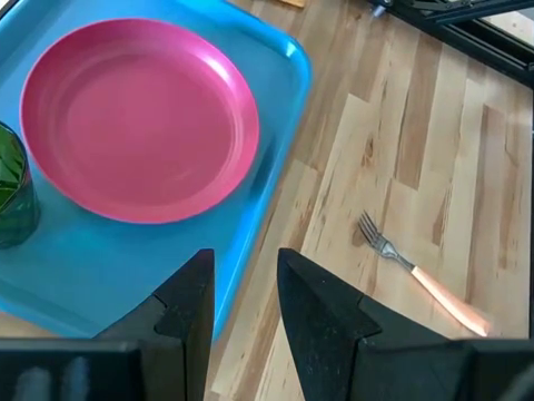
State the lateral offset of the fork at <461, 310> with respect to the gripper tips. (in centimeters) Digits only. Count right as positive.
+28.7

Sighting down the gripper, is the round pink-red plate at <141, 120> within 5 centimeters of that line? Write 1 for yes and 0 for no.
0

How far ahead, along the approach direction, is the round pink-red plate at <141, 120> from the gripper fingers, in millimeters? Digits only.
322

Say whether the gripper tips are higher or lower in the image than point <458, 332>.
higher

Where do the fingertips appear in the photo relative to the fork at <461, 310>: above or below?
above

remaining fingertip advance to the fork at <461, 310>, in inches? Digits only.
10.6

